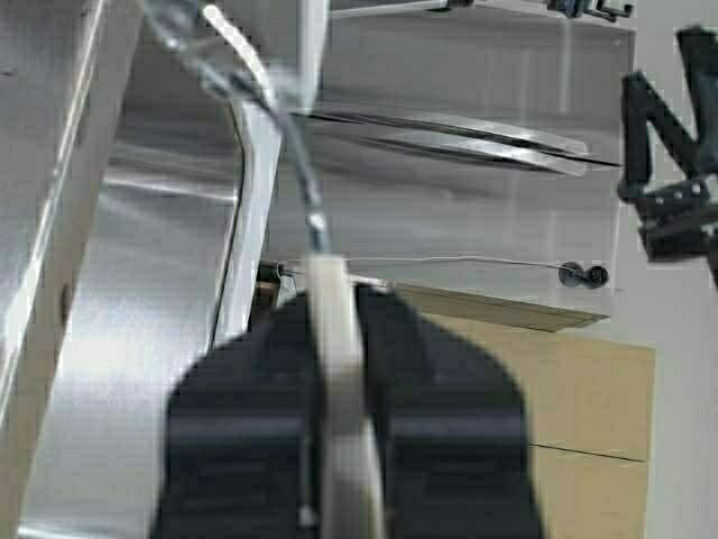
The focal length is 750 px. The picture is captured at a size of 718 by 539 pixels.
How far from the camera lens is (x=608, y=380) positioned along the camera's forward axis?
2.315 m

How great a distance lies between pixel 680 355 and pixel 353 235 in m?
1.189

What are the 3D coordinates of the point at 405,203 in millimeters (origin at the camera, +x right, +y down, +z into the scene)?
(119, -229, 1960)

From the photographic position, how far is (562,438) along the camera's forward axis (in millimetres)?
2274

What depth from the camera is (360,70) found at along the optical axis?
1964mm

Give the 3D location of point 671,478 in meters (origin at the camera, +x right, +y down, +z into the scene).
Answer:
(0.981, 0.593, 2.349)

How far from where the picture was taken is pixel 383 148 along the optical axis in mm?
1971

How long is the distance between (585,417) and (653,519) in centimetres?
39.8

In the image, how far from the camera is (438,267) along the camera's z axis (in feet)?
6.396

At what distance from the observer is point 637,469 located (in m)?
2.271

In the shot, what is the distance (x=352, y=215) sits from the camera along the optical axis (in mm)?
1968

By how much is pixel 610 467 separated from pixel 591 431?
120mm

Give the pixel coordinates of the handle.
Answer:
[336, 392]

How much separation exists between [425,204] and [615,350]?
837mm

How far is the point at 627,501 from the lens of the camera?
2250 millimetres
